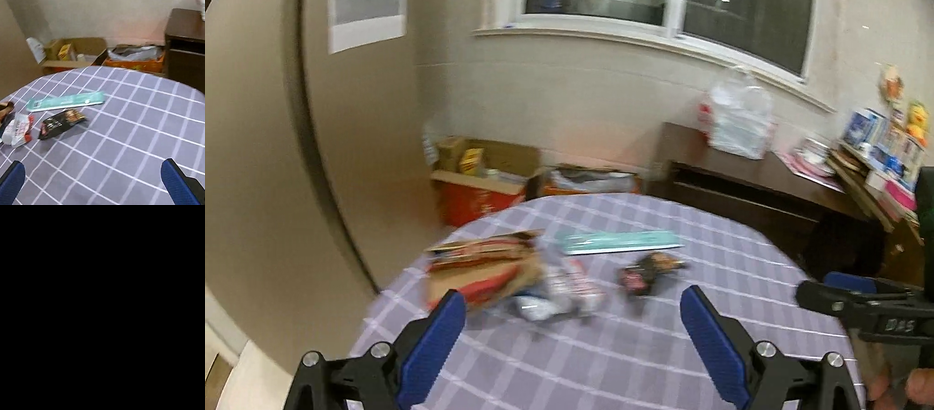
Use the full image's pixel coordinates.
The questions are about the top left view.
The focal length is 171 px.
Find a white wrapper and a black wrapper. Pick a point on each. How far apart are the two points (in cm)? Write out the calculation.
White wrapper: at (18, 131), depth ≈ 28.5 cm
Black wrapper: at (62, 124), depth ≈ 26.7 cm
Difference in the image plane ≈ 8.7 cm
Depth difference = 28.5 − 26.7 = 1.8 cm
Total distance = √(difference in the image plane² + depth difference²) = √(8.7² + 1.8²) = 8.9 cm
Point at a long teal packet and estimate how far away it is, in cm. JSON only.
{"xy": [65, 103], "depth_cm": 31.4}
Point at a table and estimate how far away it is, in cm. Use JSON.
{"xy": [120, 136], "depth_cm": 24.3}
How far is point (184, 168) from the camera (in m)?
0.185
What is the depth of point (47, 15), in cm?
121.8
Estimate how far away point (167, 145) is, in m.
0.213
